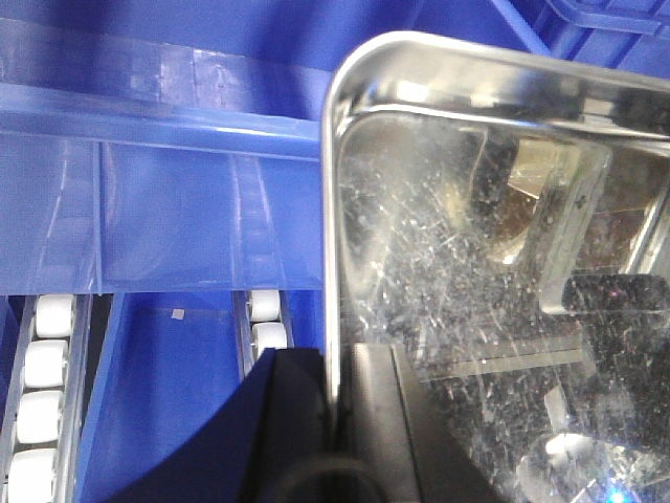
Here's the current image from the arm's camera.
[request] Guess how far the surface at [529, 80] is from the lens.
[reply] Maybe 6.9 inches.
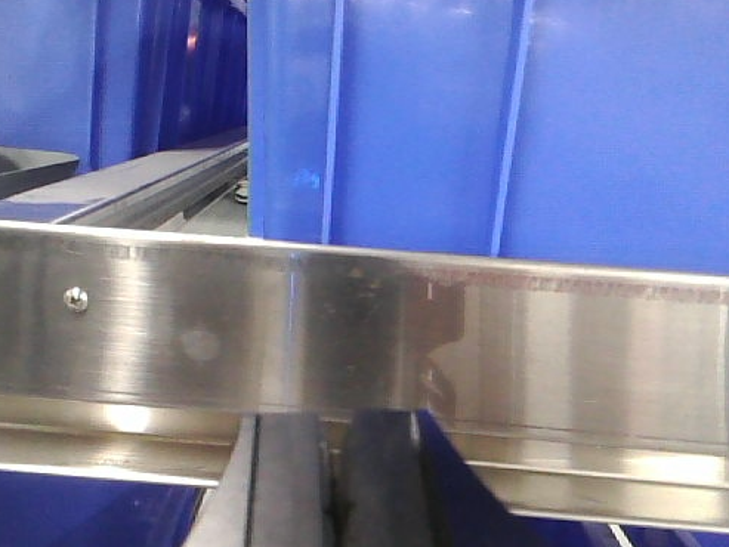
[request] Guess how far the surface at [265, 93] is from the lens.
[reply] Maybe 10.9 inches.
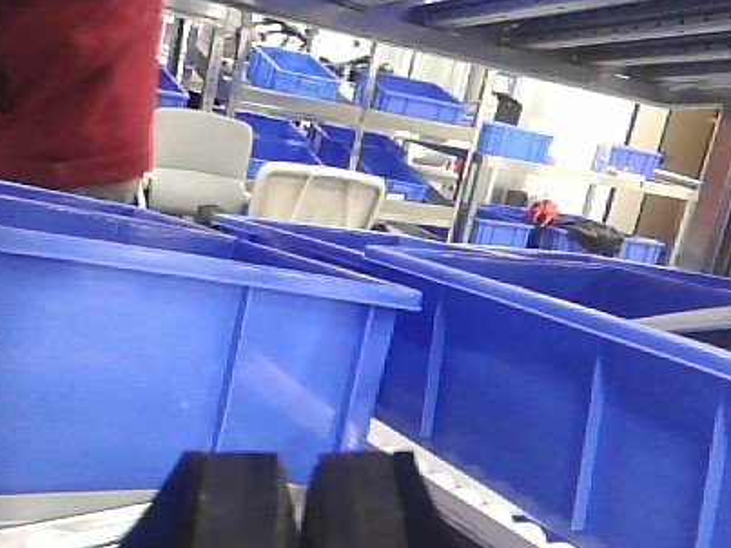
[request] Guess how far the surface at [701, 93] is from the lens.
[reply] Maybe 50.3 inches.
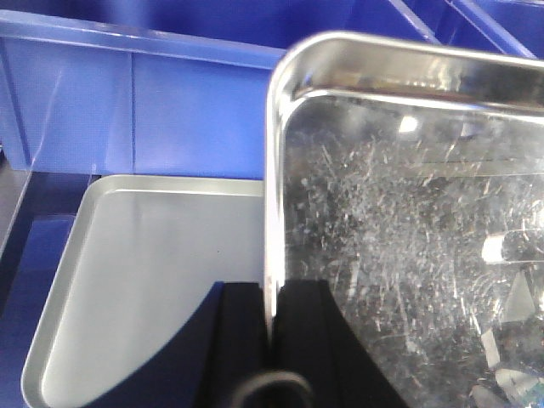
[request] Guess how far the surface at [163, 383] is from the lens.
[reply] Maybe 2.6 inches.
